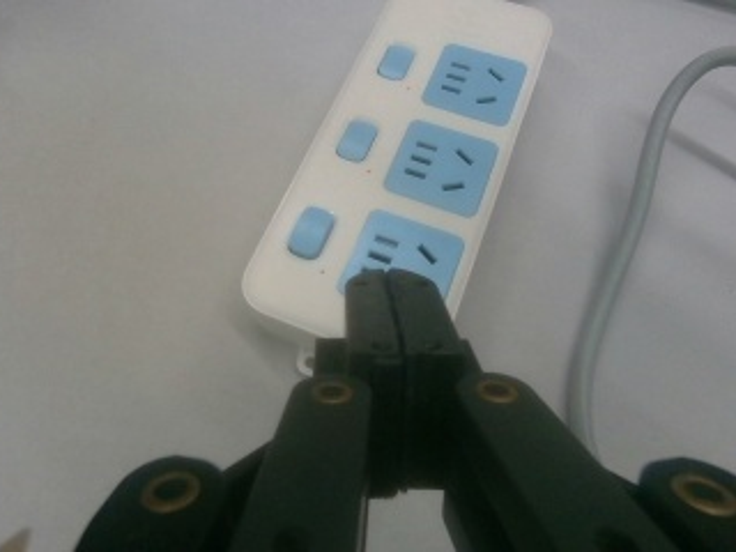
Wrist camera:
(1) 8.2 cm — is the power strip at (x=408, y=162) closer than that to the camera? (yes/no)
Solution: No.
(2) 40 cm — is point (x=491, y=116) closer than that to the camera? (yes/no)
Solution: Yes.
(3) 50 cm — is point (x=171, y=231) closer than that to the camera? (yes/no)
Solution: Yes.
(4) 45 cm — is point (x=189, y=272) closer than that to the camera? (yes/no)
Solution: Yes.
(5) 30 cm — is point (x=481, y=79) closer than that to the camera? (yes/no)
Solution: Yes.
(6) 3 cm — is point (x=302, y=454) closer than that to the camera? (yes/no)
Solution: No.
